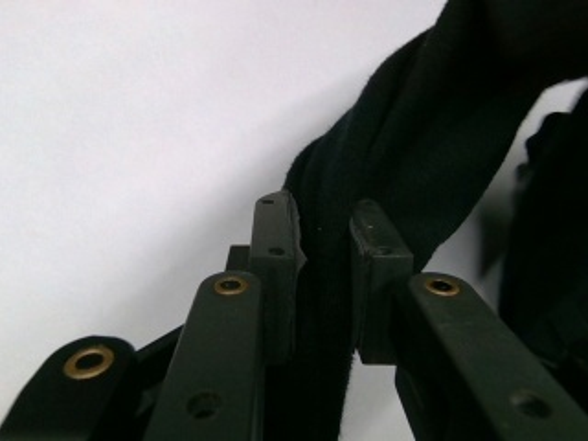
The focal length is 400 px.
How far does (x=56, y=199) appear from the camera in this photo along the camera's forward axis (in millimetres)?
197

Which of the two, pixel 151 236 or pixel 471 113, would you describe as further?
pixel 151 236

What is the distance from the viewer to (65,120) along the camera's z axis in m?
0.223

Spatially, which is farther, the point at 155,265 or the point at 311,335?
the point at 155,265

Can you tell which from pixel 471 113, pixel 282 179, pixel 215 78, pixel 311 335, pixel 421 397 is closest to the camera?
pixel 421 397

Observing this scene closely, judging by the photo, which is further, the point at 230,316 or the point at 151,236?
the point at 151,236

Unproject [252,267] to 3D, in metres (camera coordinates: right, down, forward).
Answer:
(-0.008, 0.010, 0.082)

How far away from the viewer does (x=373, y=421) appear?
0.562ft

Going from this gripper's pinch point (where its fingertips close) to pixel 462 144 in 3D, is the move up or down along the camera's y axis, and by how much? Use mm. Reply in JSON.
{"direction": "up", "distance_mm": 27}

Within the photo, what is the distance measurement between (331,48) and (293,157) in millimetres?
116

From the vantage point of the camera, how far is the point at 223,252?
0.199 meters

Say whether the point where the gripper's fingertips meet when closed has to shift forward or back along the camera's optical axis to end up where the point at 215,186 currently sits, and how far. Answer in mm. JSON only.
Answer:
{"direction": "forward", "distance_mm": 107}

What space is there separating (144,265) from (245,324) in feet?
0.456

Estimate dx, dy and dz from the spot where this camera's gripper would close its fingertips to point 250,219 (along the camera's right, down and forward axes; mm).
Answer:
(-31, -2, 100)

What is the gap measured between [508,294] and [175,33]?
10.57 inches

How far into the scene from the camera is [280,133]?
248 millimetres

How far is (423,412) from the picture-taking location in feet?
0.222

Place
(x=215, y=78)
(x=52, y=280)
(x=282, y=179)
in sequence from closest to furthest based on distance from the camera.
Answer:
(x=52, y=280) < (x=282, y=179) < (x=215, y=78)

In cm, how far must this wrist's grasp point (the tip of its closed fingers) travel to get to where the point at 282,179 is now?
12.2

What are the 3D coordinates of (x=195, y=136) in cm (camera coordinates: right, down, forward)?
(-5.8, -4.9, 23.4)

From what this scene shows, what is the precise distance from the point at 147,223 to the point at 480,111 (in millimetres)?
156

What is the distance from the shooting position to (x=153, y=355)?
67 mm

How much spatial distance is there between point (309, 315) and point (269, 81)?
213 millimetres

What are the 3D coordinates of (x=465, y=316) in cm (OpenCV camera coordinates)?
(2.8, 1.6, 6.6)

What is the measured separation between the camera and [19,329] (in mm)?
163

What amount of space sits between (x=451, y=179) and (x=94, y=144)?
186mm

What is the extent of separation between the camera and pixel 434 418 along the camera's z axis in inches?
2.50
